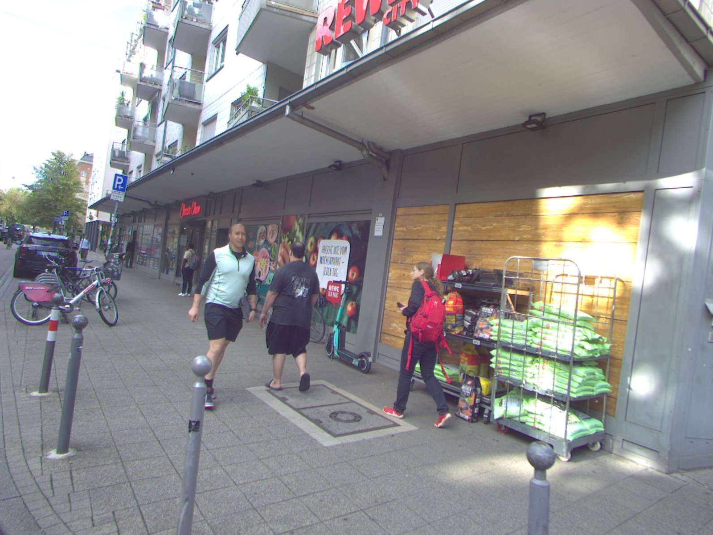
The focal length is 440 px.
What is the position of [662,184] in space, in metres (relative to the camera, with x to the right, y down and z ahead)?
(2.86, -0.74, 4.16)

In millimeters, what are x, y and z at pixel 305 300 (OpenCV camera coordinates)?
(-586, 362, 5034)

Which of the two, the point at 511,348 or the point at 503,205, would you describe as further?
the point at 503,205

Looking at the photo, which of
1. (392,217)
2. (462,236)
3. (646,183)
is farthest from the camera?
(392,217)

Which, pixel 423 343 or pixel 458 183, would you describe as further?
pixel 458 183

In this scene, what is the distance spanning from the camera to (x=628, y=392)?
4.18m

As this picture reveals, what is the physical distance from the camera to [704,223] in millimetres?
3858

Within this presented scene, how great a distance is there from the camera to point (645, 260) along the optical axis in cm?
422

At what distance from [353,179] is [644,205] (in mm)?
5004

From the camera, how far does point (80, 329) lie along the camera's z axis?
7.45 meters

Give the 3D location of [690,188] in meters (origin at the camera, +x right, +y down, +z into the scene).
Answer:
(2.98, -0.68, 3.98)

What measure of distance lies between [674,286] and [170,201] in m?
18.8

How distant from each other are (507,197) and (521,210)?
0.80ft

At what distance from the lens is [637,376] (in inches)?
163

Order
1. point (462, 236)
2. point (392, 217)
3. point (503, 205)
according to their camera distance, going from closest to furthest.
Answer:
point (503, 205) < point (462, 236) < point (392, 217)

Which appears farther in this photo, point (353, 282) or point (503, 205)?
point (353, 282)

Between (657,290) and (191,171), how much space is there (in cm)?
1107

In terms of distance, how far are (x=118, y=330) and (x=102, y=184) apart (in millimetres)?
43299

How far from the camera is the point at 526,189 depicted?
528cm

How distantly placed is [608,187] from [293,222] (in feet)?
22.4

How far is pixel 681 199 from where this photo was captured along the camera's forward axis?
4.03 metres

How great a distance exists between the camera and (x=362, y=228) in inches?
310

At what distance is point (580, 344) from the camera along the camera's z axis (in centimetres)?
388
